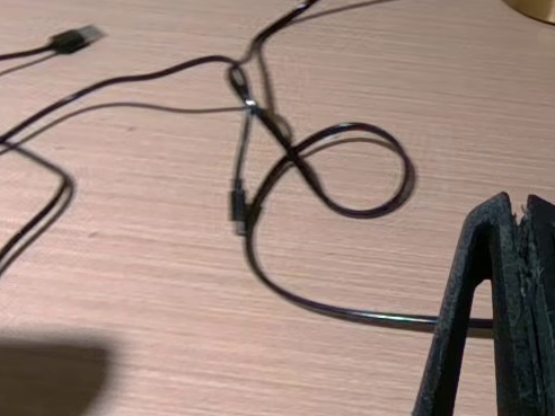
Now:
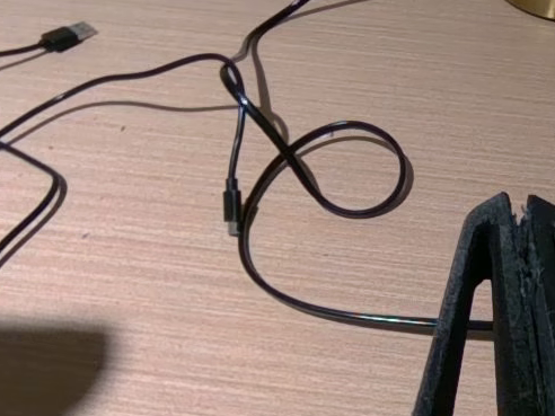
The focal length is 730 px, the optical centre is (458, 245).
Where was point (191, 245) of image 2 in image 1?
[197, 244]
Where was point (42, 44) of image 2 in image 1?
[50, 46]
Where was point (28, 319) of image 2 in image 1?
[37, 316]
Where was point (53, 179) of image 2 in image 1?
[62, 179]
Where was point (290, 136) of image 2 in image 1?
[295, 138]
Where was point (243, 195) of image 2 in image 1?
[248, 195]
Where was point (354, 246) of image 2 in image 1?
[358, 245]
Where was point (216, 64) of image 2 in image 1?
[222, 67]
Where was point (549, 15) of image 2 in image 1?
[551, 19]
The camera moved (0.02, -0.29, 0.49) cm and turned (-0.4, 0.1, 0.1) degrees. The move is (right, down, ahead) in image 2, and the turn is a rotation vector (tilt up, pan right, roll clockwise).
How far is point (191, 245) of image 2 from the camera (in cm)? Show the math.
In image 1: (197, 244)
Lens distortion: small
Corrected for the turn = (197, 244) rotated by (0.4, -0.1, -0.1) degrees = (196, 239)
Parallax in y = 239 - 245 = -6 px, too small to triangulate
Estimated depth: about 36.3 cm
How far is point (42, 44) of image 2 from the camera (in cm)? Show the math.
In image 1: (50, 46)
Lens distortion: small
Corrected for the turn = (50, 46) rotated by (0.4, -0.1, -0.1) degrees = (47, 41)
Parallax in x = 47 - 42 = 5 px, too small to triangulate
Estimated depth: about 46.1 cm
